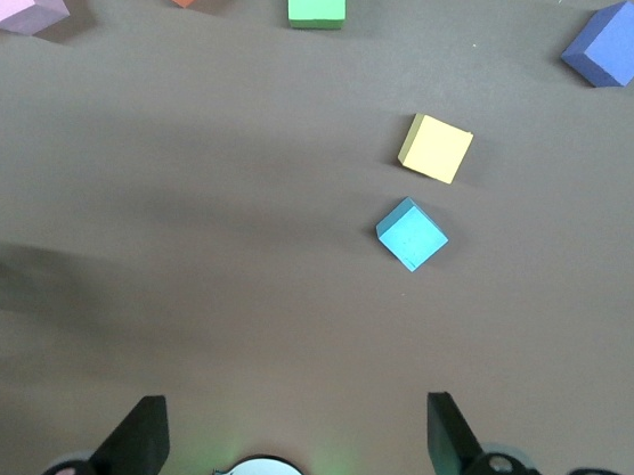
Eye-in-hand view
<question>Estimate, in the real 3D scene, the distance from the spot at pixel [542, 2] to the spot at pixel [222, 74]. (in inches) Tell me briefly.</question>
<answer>Roughly 15.0 in in a straight line.</answer>
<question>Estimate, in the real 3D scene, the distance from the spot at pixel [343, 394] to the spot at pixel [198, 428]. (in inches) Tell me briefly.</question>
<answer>Roughly 9.6 in in a straight line.</answer>
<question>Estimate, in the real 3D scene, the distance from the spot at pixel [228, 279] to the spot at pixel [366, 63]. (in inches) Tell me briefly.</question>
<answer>Roughly 13.4 in in a straight line.</answer>
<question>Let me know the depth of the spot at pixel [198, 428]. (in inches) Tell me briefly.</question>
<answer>The camera is 27.8 in from the spot at pixel [198, 428].</answer>
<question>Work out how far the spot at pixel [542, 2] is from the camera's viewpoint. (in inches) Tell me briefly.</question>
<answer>It's roughly 19.4 in from the lens.</answer>
